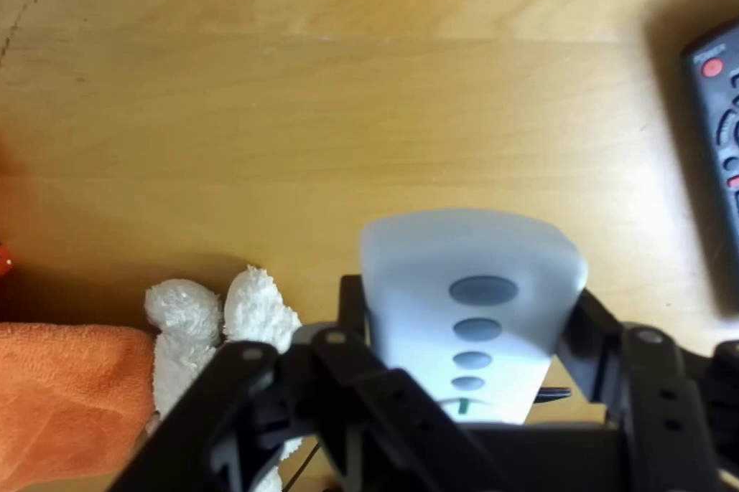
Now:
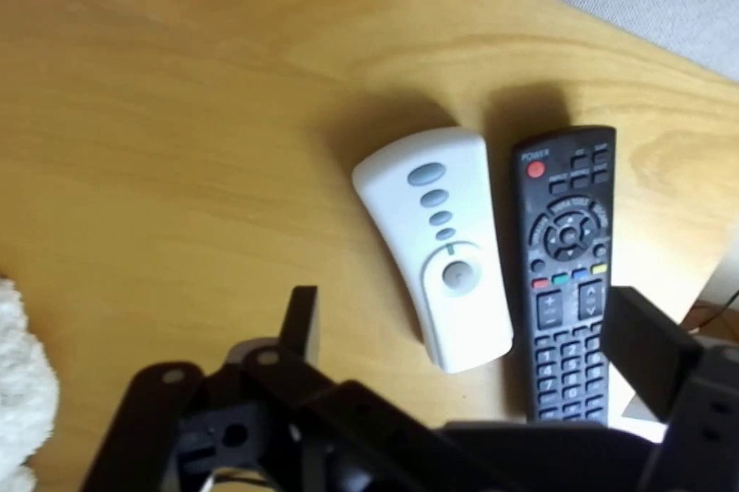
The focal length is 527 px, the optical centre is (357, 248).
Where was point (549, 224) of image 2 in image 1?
[738, 118]
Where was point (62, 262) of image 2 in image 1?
[296, 249]
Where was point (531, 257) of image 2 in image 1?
[722, 156]
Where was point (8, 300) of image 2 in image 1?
[268, 284]
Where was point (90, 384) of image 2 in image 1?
hidden
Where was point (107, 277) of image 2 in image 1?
[330, 253]
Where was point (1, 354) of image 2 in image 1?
[275, 325]
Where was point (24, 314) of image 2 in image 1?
[279, 292]
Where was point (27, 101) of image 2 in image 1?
[249, 132]
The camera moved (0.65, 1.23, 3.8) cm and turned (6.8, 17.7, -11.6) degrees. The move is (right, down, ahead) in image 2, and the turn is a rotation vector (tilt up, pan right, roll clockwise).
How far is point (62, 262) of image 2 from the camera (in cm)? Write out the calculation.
In image 1: (296, 249)
Lens distortion: small
Corrected for the turn = (296, 249) rotated by (-6.8, -17.7, 11.6) degrees = (114, 284)
Parallax in x = 114 − 62 = 52 px
Pixels from centre = 114 − 357 = -243 px
Depth = (focal length × move right − pixels from centre × move ahead) ÷ parallax = (527 × 0.65 − (-243) × 3.8) ÷ 52 = (342.55 − (-923.4)) ÷ 52 = 1265.95 ÷ 52 = 24.3 cm
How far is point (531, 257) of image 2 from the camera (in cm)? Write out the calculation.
In image 1: (722, 156)
Lens distortion: small
Corrected for the turn = (722, 156) rotated by (-6.8, -17.7, 11.6) degrees = (521, 277)
Parallax in y = 277 − 257 = 20 px
Pixels from centre = 277 − 248 = 29 px
Depth = (focal length × move down − pixels from centre × move ahead) ÷ parallax = (527 × 1.23 − 29 × 3.8) ÷ 20 = (648.21 − 110.2) ÷ 20 = 538.01 ÷ 20 = 26.9 cm
